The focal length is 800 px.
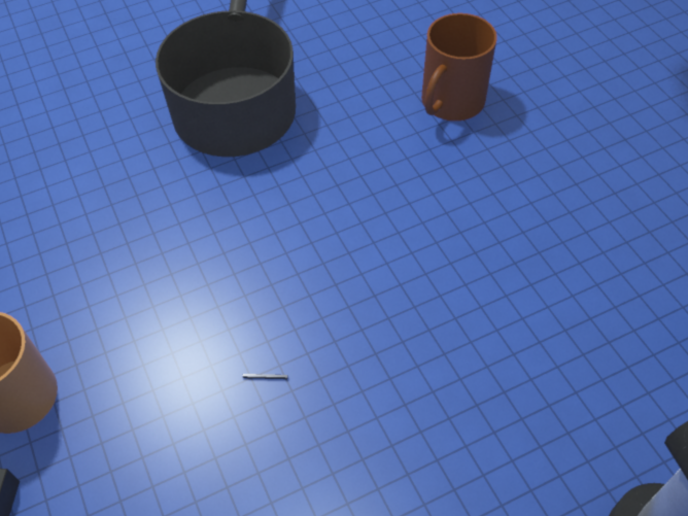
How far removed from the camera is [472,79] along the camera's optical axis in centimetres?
98.4

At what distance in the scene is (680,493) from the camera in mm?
615

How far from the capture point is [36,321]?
87.6 centimetres

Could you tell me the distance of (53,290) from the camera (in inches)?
35.39

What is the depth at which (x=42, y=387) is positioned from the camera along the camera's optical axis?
0.791 metres

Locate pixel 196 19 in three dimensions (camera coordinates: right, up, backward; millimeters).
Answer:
(-190, 307, -1019)

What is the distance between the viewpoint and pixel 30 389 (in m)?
0.769

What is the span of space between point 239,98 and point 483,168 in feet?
1.103

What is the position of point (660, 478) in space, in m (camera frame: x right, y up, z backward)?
(0.301, -0.210, -0.770)

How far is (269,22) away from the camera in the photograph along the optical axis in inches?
39.98

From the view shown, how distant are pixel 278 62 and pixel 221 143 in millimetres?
151

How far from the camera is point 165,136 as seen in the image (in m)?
1.032
